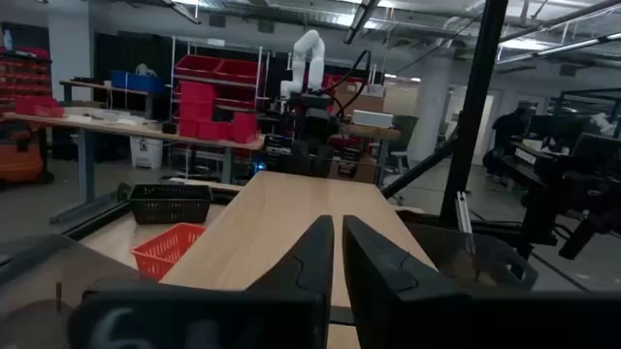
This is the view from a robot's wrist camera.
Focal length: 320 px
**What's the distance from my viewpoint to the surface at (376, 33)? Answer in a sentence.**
The depth at the surface at (376, 33) is 4321 millimetres.

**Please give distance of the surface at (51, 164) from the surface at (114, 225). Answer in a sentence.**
The estimated distance from the surface at (114, 225) to the surface at (51, 164) is 4123 millimetres.

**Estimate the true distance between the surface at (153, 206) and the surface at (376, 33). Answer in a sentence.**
A straight line from the surface at (153, 206) to the surface at (376, 33) would be 4386 millimetres long.

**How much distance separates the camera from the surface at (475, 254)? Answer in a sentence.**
The picture puts the surface at (475, 254) at a depth of 576 millimetres.

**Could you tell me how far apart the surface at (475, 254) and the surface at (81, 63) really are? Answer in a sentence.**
The surface at (475, 254) and the surface at (81, 63) are 5062 millimetres apart.

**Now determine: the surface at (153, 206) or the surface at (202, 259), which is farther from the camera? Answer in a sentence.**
Seen from the camera, of the surface at (153, 206) and the surface at (202, 259) the further one is the surface at (153, 206).

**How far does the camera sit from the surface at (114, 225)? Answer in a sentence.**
The surface at (114, 225) has a depth from the camera of 601 millimetres.

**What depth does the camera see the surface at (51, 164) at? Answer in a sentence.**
The distance from the camera to the surface at (51, 164) is 3692 millimetres.

